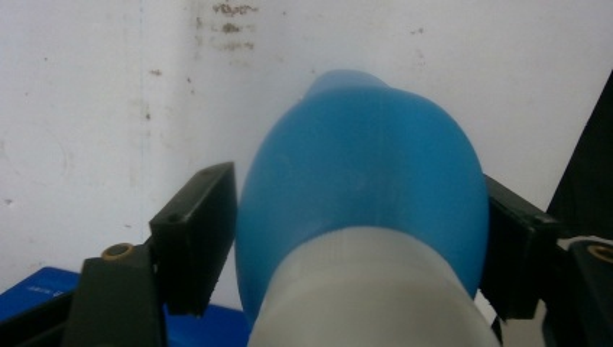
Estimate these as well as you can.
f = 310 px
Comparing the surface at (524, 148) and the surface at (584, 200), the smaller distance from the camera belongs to the surface at (524, 148).
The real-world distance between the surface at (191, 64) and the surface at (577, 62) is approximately 24.3 centimeters.
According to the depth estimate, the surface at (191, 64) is 20.8 centimeters from the camera.
